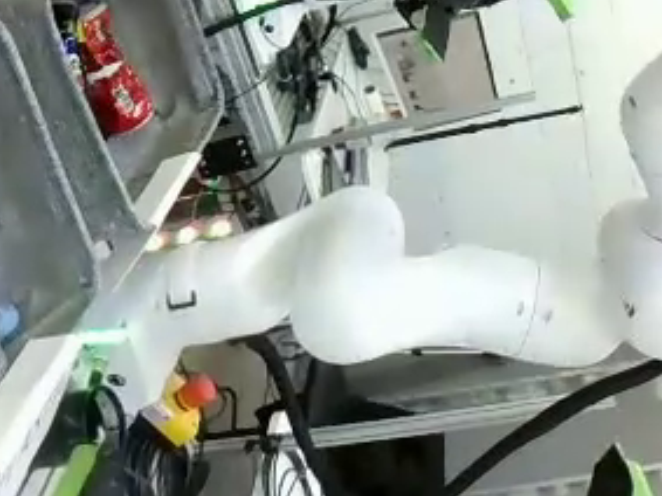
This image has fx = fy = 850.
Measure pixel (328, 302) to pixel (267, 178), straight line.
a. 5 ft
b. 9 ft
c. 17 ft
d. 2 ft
a. 5 ft
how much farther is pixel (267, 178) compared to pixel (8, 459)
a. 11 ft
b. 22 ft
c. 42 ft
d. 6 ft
d. 6 ft
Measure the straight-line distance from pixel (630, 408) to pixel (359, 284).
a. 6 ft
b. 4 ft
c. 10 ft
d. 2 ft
c. 10 ft
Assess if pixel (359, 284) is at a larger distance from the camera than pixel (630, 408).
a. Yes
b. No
b. No
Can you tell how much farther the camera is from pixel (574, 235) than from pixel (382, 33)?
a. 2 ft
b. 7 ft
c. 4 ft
c. 4 ft
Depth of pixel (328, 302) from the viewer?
3 ft
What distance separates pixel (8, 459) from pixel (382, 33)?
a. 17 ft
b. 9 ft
b. 9 ft
